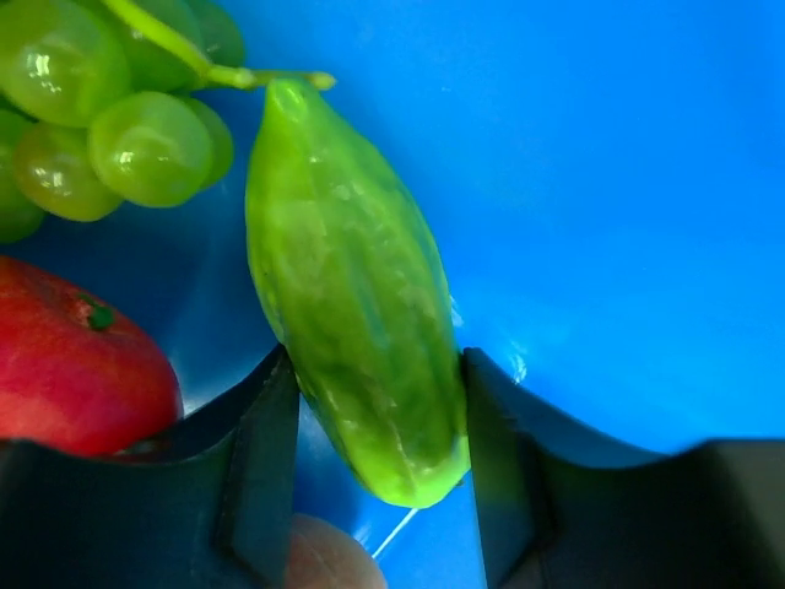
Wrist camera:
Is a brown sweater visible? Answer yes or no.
No.

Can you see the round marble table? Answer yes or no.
No.

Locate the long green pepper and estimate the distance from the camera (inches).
x=356, y=307, 4.2 inches

